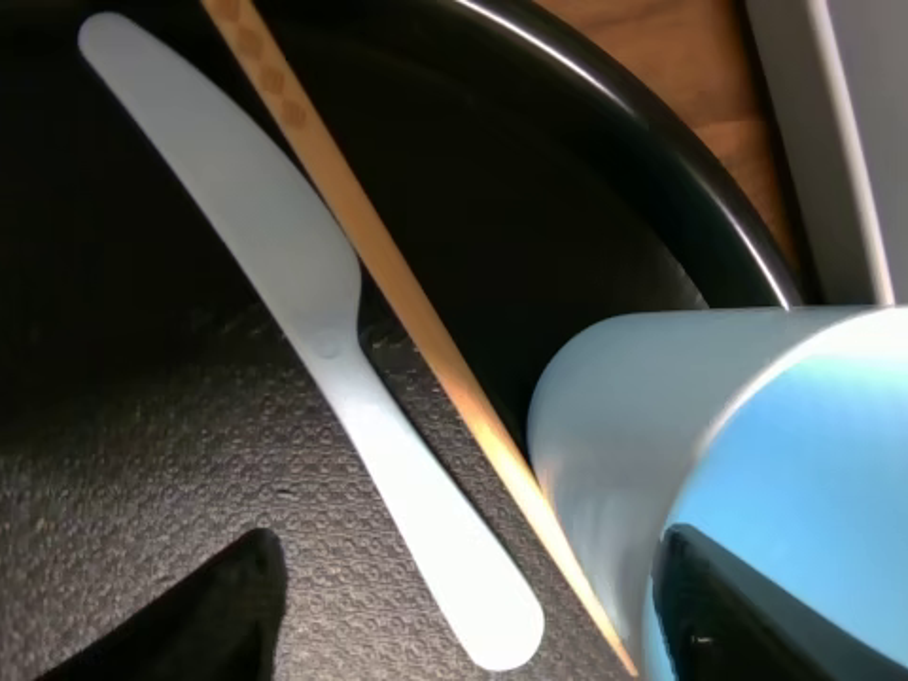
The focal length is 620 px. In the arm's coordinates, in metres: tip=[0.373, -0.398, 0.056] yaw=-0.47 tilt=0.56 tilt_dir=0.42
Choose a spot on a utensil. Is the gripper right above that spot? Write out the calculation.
Utensil: pixel (263, 209)
Where the gripper would land: (389, 482)
Error right in the image: about -0.027 m
Error up in the image: about 0.059 m
Image right, in the arm's axes = (cos(yaw), sin(yaw)) = (cos(-0.47), sin(-0.47)) = (0.892, -0.453)
Image up, in the arm's axes = (-sin(yaw), cos(yaw)) = (0.453, 0.892)
Move = error right * image right + error up * image up = -0.027 * (0.892, -0.453) + 0.059 * (0.453, 0.892) = (0.003, 0.065) m
New position = tip + move = (0.373, -0.398) + (0.003, 0.065) = (0.376, -0.333) m
Distance to move = sqrt(0.003^2 + 0.065^2) = 0.065 m
Lined up (within 0.02 m)? 0.065 >= 0.02, so no
